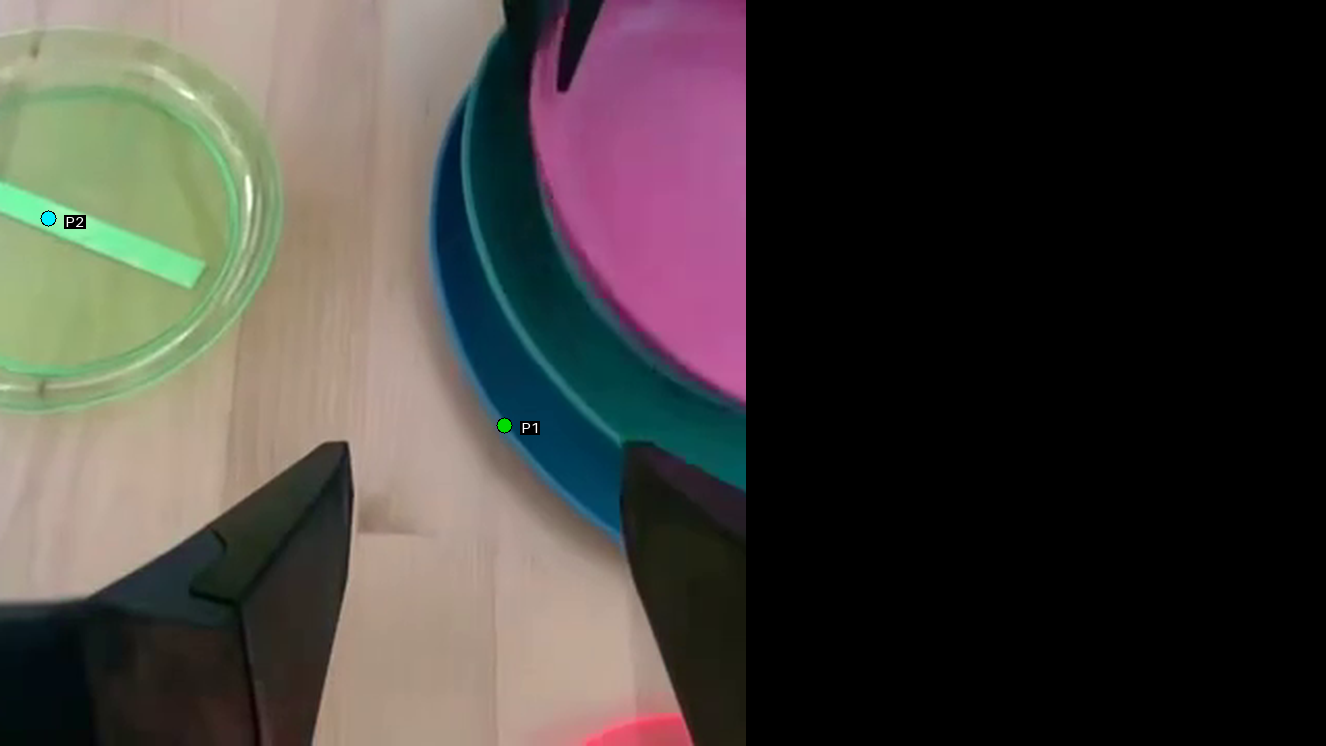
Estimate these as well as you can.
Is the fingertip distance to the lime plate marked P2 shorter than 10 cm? no
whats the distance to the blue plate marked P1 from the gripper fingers about 12.0 cm
